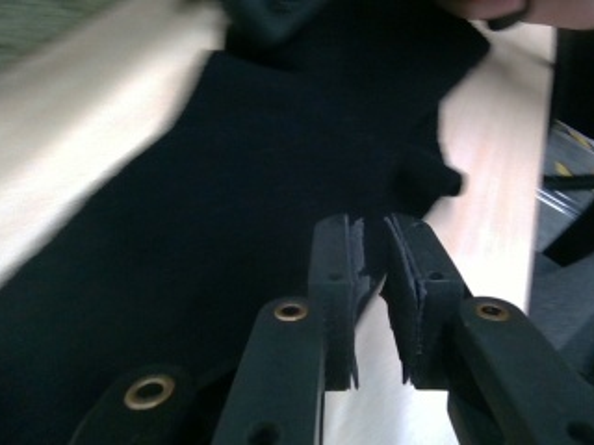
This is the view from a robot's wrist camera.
Prompt: Estimate how far from the lens the black cloth at (216, 186) is.
Response: 11.9 cm or so.

Prompt: Estimate how far from the lens pixel (407, 228) is.
Response: 8.7 cm or so.

Prompt: Estimate how far from the lens pixel (580, 347) is.
Response: 20.7 cm or so.

Prompt: Estimate how far from the lens pixel (125, 321) is.
Response: 9.2 cm or so.

